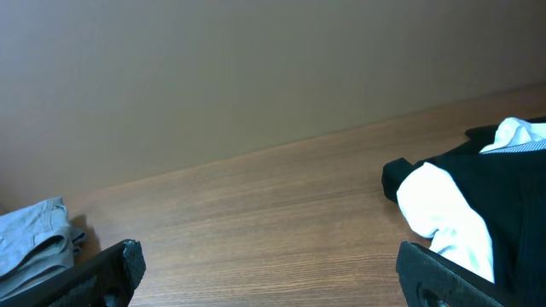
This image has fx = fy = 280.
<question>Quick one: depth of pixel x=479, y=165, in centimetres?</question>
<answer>34.7 centimetres.</answer>
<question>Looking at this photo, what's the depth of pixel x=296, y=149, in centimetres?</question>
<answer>59.6 centimetres.</answer>
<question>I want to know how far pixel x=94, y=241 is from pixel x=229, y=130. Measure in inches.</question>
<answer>13.6 inches.</answer>
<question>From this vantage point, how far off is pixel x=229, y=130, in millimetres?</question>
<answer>639 millimetres.</answer>
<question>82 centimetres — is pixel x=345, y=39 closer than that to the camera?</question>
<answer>Yes.</answer>
